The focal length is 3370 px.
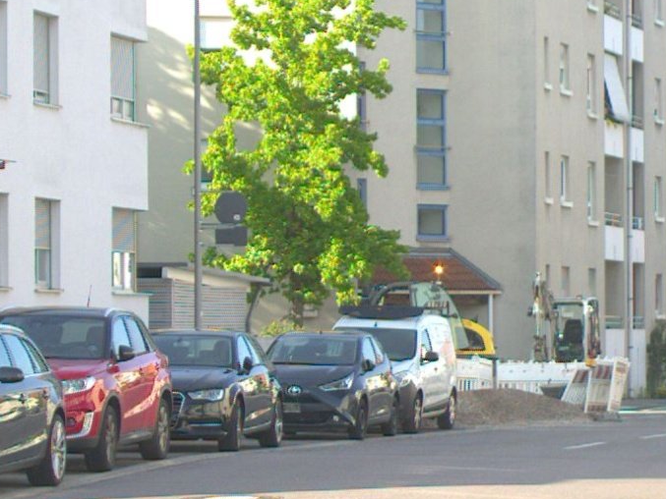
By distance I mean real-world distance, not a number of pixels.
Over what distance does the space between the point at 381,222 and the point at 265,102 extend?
3.82m

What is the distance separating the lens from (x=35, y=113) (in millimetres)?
48497

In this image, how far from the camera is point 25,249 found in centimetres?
4834

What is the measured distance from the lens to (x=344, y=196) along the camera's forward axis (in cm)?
7105

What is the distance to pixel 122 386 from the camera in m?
32.6

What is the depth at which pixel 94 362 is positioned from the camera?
3254 cm

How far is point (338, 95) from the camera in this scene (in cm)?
7404

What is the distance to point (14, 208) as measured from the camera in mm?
47824

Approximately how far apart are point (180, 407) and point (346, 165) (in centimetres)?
3910

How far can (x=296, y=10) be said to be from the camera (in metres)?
72.8

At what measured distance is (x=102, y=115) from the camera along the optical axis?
5153 centimetres

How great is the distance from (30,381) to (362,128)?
44290 mm

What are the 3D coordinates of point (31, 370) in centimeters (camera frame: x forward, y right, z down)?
(2828, -253, 101)

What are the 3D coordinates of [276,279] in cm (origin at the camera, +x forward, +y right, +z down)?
(6246, -103, 55)

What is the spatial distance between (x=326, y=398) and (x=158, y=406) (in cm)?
1057

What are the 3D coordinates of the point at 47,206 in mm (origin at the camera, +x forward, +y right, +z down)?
(48713, -4126, -616)
